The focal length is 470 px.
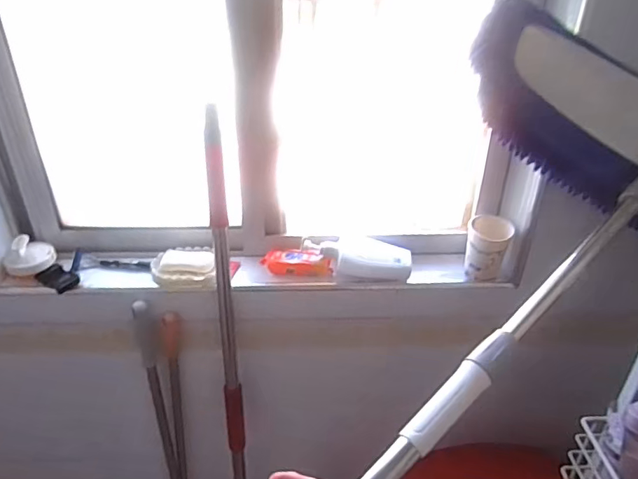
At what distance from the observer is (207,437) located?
99.7 cm

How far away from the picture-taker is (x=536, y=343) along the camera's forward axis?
850 millimetres

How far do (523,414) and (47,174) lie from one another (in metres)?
0.922

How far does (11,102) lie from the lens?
70.9cm

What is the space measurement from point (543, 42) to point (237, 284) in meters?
0.554

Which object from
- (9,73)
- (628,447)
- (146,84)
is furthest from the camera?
(146,84)

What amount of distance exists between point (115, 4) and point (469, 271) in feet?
2.464

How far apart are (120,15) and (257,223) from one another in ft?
1.407

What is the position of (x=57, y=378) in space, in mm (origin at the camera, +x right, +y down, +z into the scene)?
(-718, 381, 1268)

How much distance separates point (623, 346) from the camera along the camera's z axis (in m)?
0.757

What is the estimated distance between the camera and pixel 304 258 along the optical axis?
79.0 cm

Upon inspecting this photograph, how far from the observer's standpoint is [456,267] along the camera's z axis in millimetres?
829

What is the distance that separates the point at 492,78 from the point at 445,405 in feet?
1.239

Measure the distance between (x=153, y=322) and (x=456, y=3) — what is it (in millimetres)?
741

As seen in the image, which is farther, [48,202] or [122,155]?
[122,155]

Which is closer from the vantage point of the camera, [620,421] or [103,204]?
[620,421]

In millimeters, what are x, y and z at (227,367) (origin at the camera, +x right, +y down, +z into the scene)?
(-159, 222, 809)

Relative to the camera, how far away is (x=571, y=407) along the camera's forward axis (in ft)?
2.654

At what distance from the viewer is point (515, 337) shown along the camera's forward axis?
0.479 metres

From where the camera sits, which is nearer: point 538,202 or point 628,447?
point 628,447

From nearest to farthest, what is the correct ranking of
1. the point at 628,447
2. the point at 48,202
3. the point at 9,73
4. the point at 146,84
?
the point at 628,447 → the point at 9,73 → the point at 48,202 → the point at 146,84

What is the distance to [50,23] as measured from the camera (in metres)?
0.723

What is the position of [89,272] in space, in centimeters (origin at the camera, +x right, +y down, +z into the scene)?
(-39.0, 5.5, 78.9)
